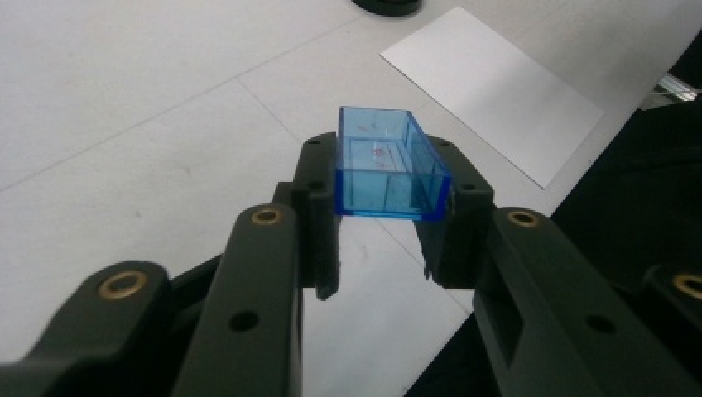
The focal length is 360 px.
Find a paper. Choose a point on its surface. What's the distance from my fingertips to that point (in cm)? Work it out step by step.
Where the fingertips would meet: at (366, 183), depth ~ 10.8 cm
Paper: at (522, 110), depth ~ 26.2 cm
Ahead = object depth - fingertip depth = 26.2 - 10.8 = 15.4 cm
Right of the fingertips ~ 12.1 cm
Down from the fingertips ~ -6.0 cm
Straight-line distance = sqrt(ahead**2 + right**2 + down**2) = sqrt(15.4**2 + 12.1**2 + (-6.0)**2) = 20.5 cm
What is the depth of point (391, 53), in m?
0.267
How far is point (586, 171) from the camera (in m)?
0.246
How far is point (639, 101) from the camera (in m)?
0.291
